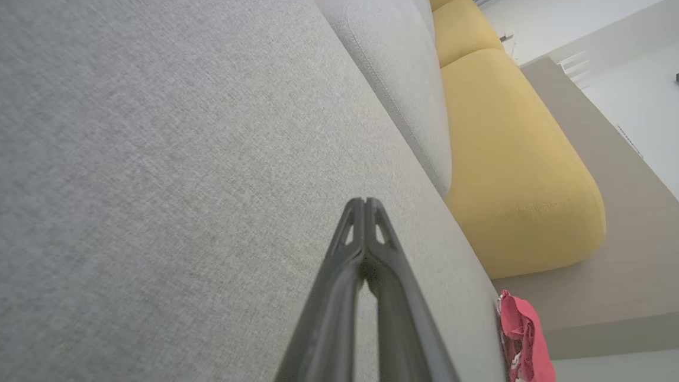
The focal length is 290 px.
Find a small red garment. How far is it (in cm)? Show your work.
Location: (530, 363)
Edges: (503, 341), (542, 333)
Size in the image = √((542 - 503)² + (341 - 333)²) = 40 px
Real size ≈ 6.5 cm
Distance from the camera = focal length × real size / size in the image = 290 × 6.5 / 40 = 47.1 cm
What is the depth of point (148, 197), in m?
0.125
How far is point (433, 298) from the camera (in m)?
0.321
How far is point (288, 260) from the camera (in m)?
0.176
